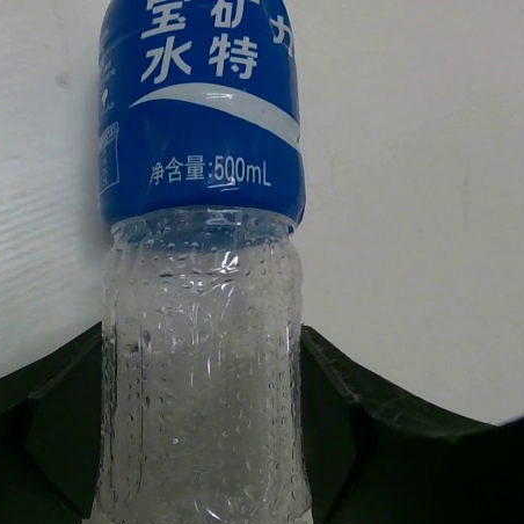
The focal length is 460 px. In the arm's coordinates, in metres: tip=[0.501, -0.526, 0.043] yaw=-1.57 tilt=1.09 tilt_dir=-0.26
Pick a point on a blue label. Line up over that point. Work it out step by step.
Blue label: at (202, 128)
Where the gripper would land: (205, 333)
Gap right in the image ≈ -0.021 m
Gap up in the image ≈ 0.047 m
Image right, in the arm's axes = (cos(yaw), sin(yaw)) = (cos(-1.57), sin(-1.57)) = (0.001, -1.000)
Image up, in the arm's axes = (-sin(yaw), cos(yaw)) = (1.000, 0.001)
Move = gap right × image right + gap up × image up = -0.021 × (0.001, -1.000) + 0.047 × (1.000, 0.001) = (0.047, 0.021) m
Goal = tip + move = (0.501, -0.526) + (0.047, 0.021) = (0.548, -0.505) m
Length of the move = √(0.047² + 0.021²) = 0.051 m
Lined up before the move (within 0.02 m)? 0.051 ≥ 0.02, so no
